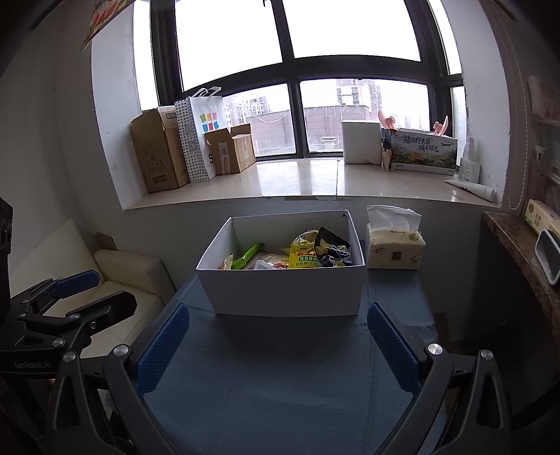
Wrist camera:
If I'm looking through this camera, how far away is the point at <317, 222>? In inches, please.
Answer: Estimated at 19.6 in.
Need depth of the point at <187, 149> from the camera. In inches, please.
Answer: Estimated at 33.2 in.
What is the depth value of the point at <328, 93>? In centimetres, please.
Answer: It's 83.9 cm away.
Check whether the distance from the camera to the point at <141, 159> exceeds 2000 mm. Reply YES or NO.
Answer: NO
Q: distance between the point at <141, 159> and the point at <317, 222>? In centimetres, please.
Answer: Estimated: 90.2 cm.
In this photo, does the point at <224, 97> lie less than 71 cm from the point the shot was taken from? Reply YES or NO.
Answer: NO
